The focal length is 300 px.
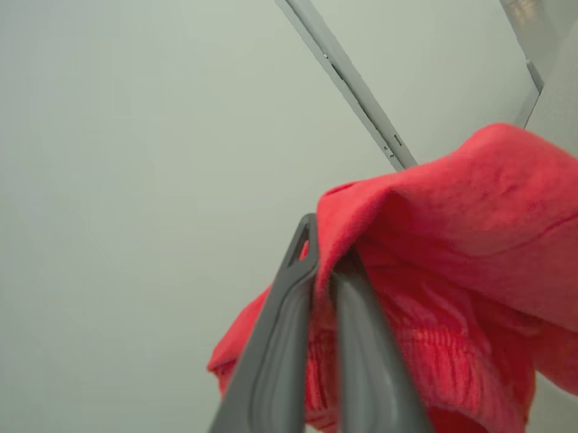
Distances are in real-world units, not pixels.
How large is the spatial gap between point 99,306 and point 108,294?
1.9 cm

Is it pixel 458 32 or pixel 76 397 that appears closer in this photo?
pixel 76 397

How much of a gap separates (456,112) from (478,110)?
13.7 centimetres

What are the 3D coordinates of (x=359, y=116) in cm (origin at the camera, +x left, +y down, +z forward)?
(-16.8, -23.7, 66.9)

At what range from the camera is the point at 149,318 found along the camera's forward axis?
0.47 m

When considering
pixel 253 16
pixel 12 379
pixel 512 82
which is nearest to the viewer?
pixel 12 379

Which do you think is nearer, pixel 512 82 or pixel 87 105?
pixel 87 105

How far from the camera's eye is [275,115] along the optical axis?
57.1 cm

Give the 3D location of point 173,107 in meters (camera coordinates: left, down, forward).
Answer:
(0.185, -0.177, 0.480)

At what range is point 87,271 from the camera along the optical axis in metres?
0.43

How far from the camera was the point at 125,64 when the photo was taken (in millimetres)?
446

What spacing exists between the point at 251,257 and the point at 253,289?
0.06 m

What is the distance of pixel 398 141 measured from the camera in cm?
74.1

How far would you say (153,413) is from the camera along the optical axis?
468 mm

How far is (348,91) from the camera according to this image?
66.4cm

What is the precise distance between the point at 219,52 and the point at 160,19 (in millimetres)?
101

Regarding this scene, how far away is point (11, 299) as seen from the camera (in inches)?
15.20

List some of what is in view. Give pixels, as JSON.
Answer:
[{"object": "red fabric", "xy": [500, 240]}]
